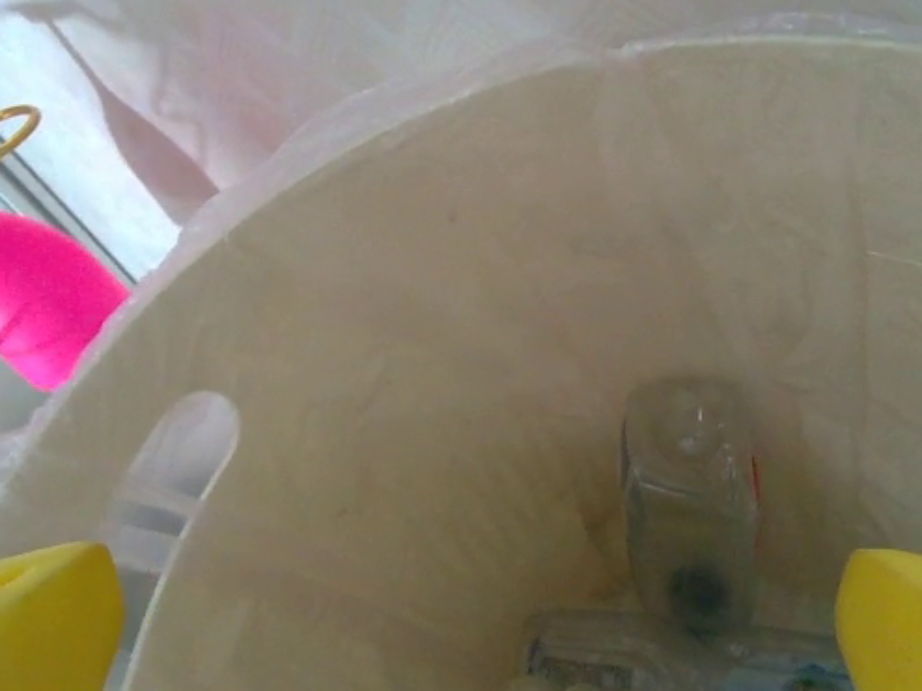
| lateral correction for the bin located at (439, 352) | 0.6 inches left |
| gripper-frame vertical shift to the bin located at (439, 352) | 1.9 inches down |
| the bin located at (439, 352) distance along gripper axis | 5.9 inches |
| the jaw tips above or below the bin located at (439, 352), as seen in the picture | below |
